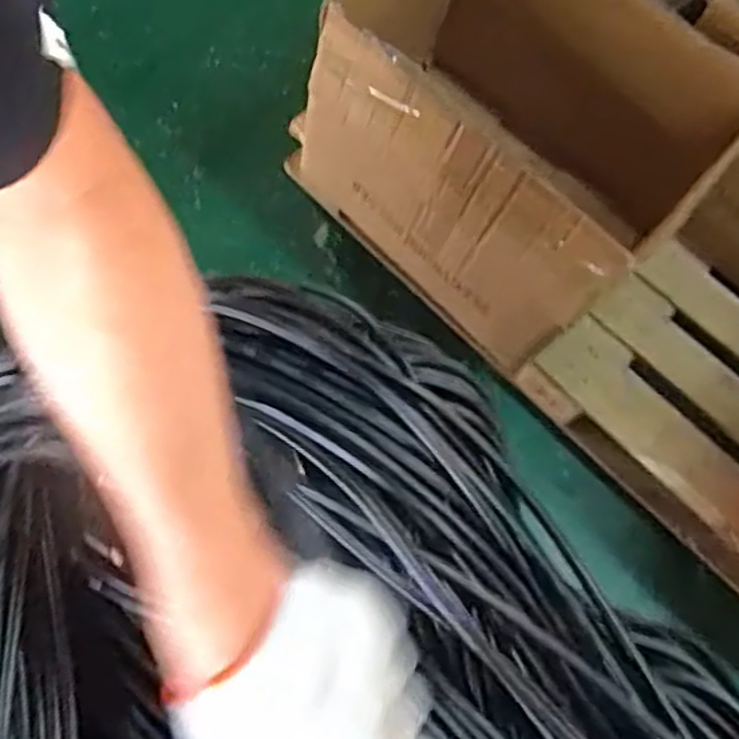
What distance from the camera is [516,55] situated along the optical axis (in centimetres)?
124.0

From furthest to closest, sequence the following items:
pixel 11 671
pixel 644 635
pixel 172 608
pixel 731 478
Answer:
pixel 731 478
pixel 644 635
pixel 11 671
pixel 172 608

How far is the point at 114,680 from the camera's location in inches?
25.16

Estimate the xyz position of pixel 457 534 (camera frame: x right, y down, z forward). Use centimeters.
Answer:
(6.2, 11.5, 65.9)

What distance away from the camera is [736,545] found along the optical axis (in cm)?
121.5

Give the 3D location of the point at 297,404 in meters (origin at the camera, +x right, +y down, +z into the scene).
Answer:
(-0.059, 0.021, 0.647)

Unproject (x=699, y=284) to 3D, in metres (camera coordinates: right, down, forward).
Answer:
(0.504, -0.148, 1.305)

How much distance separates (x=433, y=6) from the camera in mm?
1163

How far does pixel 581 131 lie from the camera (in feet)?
4.155

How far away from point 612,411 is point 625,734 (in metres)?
0.648

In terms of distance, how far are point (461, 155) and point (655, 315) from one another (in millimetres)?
508

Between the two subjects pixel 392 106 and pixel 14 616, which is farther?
pixel 392 106

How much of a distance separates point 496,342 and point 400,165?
0.307 meters

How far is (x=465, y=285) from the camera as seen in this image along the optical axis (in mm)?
1132

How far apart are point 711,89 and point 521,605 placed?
29.17 inches

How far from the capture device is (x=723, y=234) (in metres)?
1.253

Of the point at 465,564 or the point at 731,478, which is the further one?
the point at 731,478

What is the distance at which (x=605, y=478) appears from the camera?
1343 millimetres

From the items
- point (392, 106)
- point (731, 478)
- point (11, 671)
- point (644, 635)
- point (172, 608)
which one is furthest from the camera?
point (731, 478)

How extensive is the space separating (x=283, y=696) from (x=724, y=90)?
93.8 cm

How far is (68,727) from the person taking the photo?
607mm

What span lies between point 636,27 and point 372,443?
0.739 metres

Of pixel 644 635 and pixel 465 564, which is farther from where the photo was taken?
pixel 644 635
